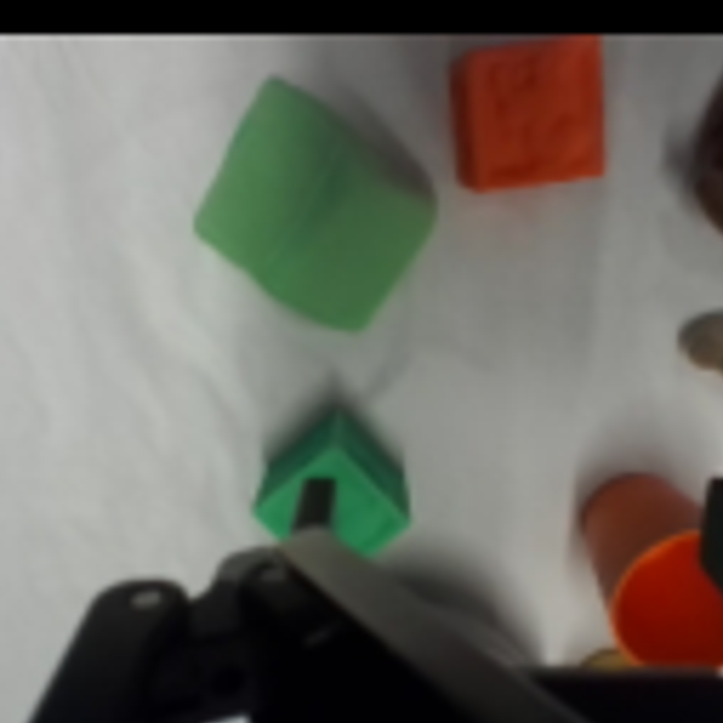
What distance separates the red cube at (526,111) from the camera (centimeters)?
28.8
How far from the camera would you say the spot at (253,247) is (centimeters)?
31.4
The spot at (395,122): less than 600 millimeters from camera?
yep
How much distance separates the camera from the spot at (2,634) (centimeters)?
40.7
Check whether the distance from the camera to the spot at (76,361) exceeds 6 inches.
yep
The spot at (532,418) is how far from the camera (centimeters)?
37.3
